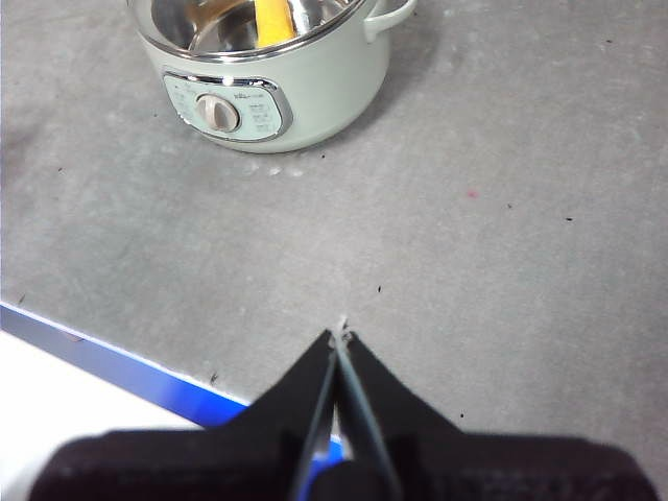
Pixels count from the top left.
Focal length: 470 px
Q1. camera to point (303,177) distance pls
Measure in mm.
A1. The camera is 487 millimeters from point (303,177).

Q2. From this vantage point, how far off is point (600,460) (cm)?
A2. 5.5 centimeters, roughly.

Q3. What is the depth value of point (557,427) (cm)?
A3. About 35.0 centimeters from the camera.

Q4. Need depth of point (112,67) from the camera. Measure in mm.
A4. Looks like 602 millimeters.

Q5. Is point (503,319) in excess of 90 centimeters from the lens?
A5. No

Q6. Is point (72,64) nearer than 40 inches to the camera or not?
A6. Yes

